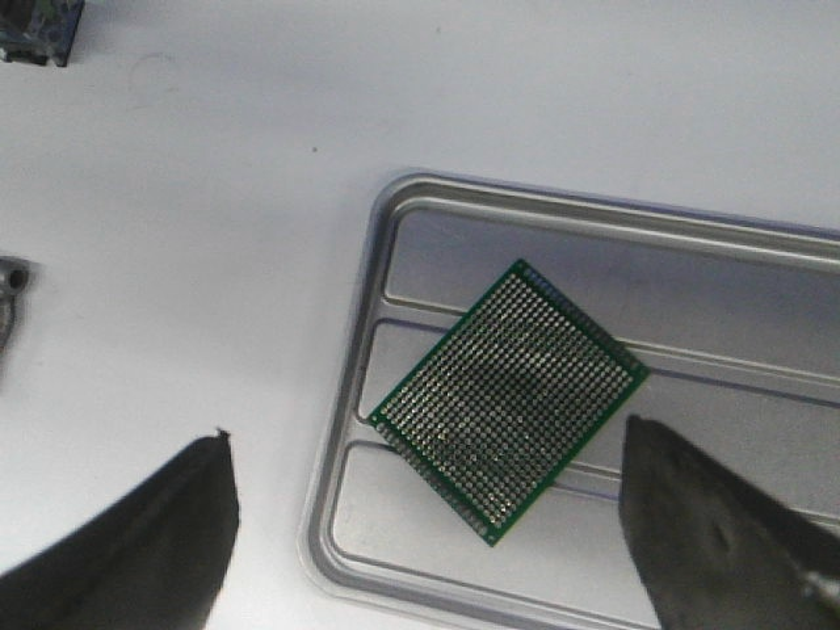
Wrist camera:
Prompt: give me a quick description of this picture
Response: A green perforated circuit board lies at an angle on a ridged silver tray on a pale surface, with dark gripper fingers at the lower edges and parts of other objects at the left.

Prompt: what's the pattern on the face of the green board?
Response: It has a regular grid of small, shiny round dots.

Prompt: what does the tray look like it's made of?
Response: It appears to be made of silver-grey metal.

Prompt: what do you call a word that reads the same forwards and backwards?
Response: It's called a palindrome.

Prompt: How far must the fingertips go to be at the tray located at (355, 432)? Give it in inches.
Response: 4.3

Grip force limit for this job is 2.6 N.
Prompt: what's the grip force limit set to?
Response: 2.6 N

